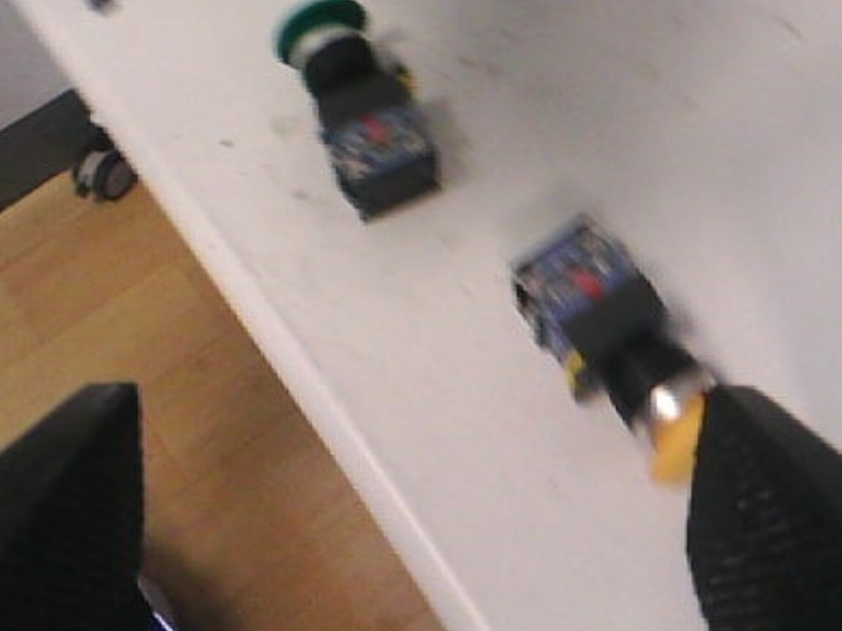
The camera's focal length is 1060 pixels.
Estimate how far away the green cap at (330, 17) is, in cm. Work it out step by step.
Real size ≈ 3.4 cm
Opposite edges: (279, 39), (360, 5)
Size in pixels = √((360 − 279)² + (39 − 5)²) = 88 px
Depth = focal length × real size / size in pixels = 1060 × 3.4 / 88 = 41.0 cm
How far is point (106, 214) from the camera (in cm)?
123.3
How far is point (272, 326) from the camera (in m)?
0.387
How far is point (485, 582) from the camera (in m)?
0.338
